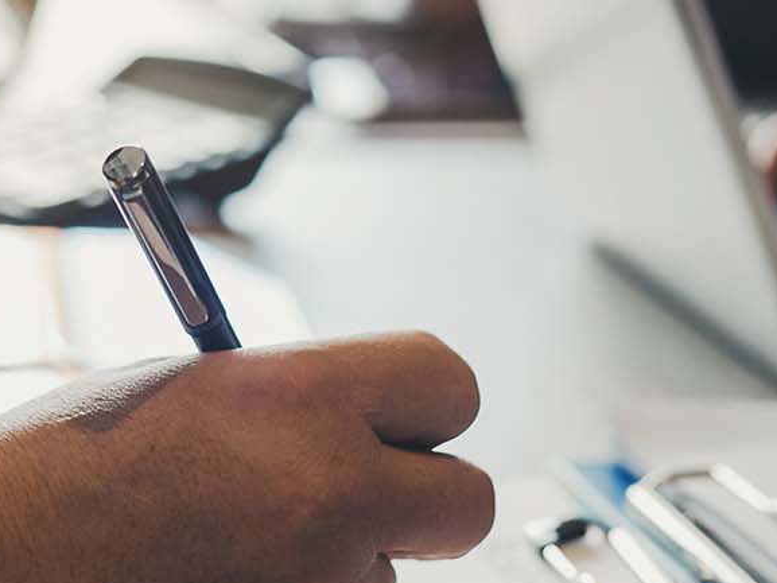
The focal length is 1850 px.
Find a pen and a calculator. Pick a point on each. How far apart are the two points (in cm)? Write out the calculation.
Pen: at (167, 247), depth ≈ 41.6 cm
Calculator: at (81, 135), depth ≈ 71.3 cm
Offset across the image ≈ 7.3 cm
Depth offset = 71.3 − 41.6 = 29.7 cm
Distance = √(offset across the image² + depth offset²) = √(7.3² + 29.7²) = 30.6 cm
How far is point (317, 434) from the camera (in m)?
0.420
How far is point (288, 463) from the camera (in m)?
0.416
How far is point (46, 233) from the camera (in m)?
0.667
